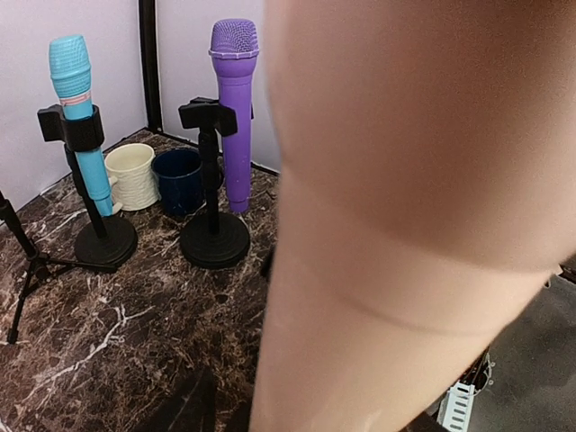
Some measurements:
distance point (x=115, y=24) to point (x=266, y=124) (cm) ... 43
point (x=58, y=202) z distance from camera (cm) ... 50
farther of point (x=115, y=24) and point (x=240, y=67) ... point (x=115, y=24)
